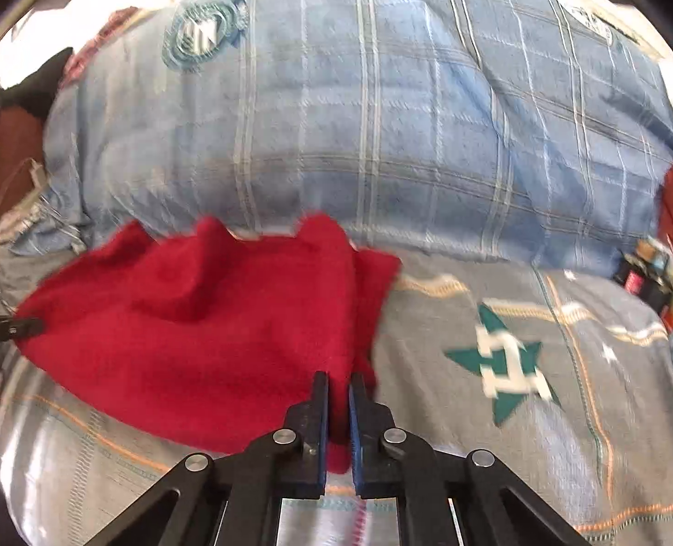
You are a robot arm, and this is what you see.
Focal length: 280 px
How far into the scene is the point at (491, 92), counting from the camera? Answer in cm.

About 24.3 cm.

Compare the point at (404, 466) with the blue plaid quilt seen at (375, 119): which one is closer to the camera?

The point at (404, 466).

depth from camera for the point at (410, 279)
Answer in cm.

About 28.0 cm.

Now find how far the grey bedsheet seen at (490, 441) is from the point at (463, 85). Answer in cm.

About 34.5 cm.

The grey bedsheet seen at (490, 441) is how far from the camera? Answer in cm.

About 13.4 cm.

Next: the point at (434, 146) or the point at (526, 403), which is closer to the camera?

The point at (526, 403).

